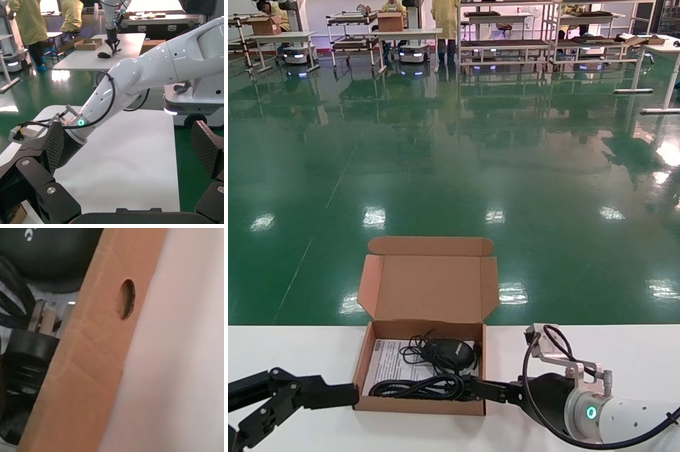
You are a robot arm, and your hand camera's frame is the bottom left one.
The distance between the lens and the spot at pixel <125, 272> is 18.9cm.
Going straight from the spot at pixel <125, 272> to the spot at pixel <58, 409> covers 7.2cm.
The spot at pixel <134, 295> appears at a camera distance of 20.1cm.
The depth of the spot at pixel <58, 409> is 15.5cm.
The camera is separated from the spot at pixel <108, 443> by 19.8cm.
The camera is separated from the spot at pixel <168, 449> by 18.8cm.
